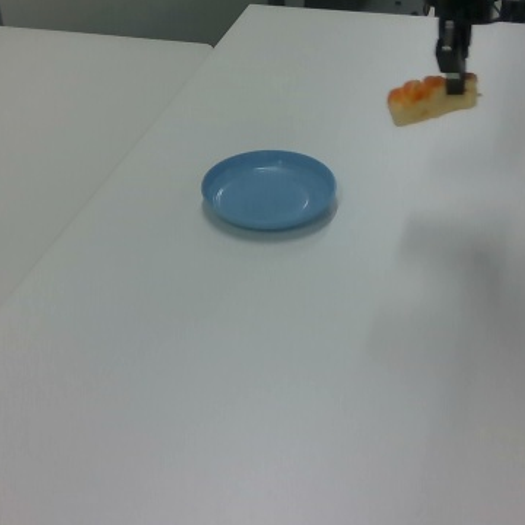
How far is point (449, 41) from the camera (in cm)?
103.7
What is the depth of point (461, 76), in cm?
110.8
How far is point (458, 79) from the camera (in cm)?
110.5
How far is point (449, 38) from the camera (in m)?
1.04
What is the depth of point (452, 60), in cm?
105.2
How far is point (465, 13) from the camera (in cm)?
107.2
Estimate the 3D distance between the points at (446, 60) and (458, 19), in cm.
4.9
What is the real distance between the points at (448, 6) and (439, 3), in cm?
1.1
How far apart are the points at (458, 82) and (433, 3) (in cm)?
11.8
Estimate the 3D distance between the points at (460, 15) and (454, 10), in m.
0.01
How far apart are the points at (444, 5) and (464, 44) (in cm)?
6.7
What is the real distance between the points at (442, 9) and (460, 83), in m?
0.12
